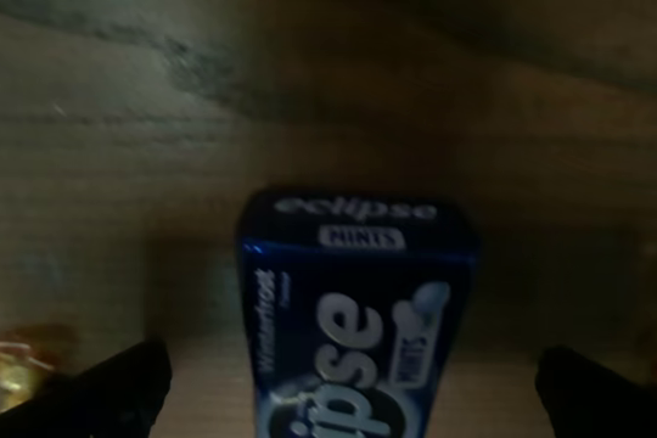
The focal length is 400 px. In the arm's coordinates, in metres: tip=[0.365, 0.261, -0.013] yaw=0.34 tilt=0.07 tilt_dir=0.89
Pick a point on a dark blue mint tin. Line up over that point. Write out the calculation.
Dark blue mint tin: pixel (358, 329)
Spot straight below the gripper: (357, 345)
Error right in the picture ≈ -0.001 m
Error up in the picture ≈ 0.026 m
Picture right, in the arm's axes = (cos(yaw), sin(yaw)) = (cos(0.34), sin(0.34)) = (0.943, 0.333)
Picture up, in the arm's axes = (-sin(yaw), cos(yaw)) = (-0.333, 0.943)
Move = error right · picture right + error up · picture up = -0.001 · (0.943, 0.333) + 0.026 · (-0.333, 0.943) = (-0.010, 0.024) m
New position = tip + move = (0.365, 0.261) + (-0.010, 0.024) = (0.355, 0.285) m
Length of the move = √((-0.010)² + 0.024²) = 0.026 m
Lined up already (within 0.02 m)? 0.026 ≥ 0.02, so no
